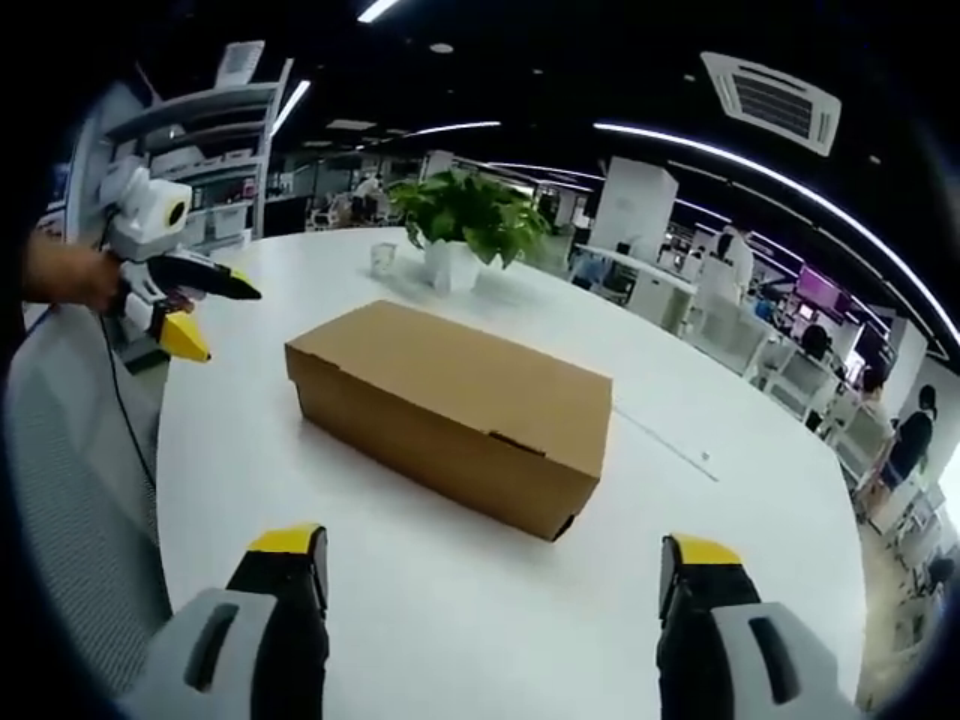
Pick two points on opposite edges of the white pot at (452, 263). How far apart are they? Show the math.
Physical span ≈ 12.9 cm
Edges: (426, 267), (479, 267)
Apparent span = 479 − 426 = 53 px
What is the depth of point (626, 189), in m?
4.320
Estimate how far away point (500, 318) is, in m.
0.650
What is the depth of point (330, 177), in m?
4.803
